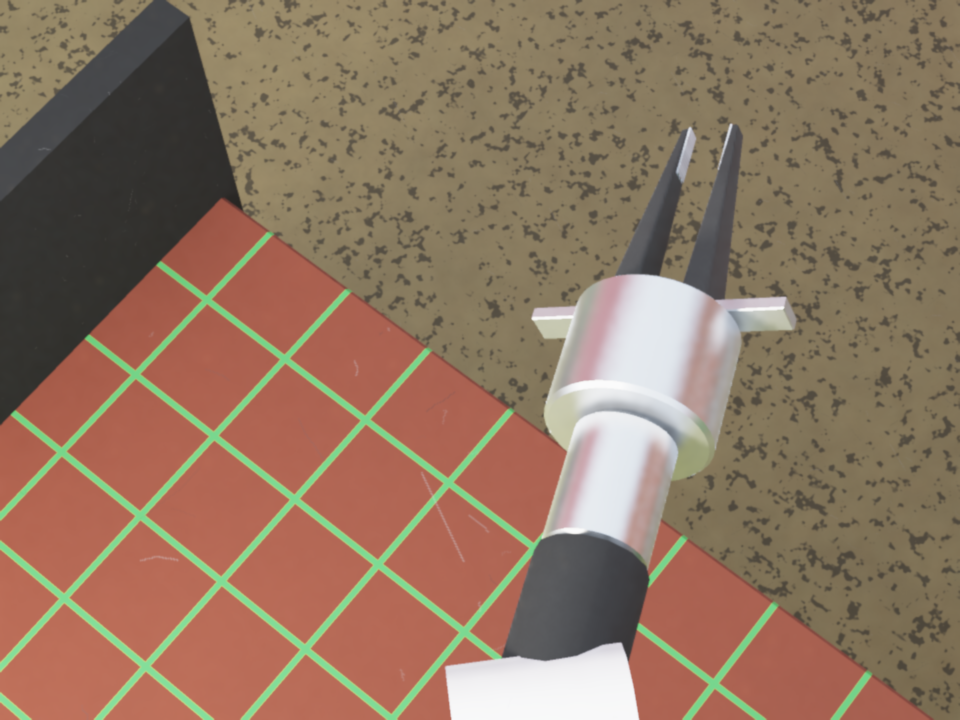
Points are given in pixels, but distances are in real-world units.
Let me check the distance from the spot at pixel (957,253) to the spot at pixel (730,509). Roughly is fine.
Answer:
roughly 348 mm
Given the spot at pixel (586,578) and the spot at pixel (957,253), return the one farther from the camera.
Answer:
the spot at pixel (957,253)
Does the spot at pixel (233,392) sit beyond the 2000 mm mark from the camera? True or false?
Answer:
false
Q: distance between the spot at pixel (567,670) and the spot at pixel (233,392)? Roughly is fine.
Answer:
roughly 390 mm
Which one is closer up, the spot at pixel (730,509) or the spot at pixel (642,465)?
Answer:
the spot at pixel (642,465)
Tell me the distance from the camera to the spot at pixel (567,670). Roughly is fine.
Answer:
roughly 650 mm
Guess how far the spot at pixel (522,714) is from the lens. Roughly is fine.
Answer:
roughly 639 mm
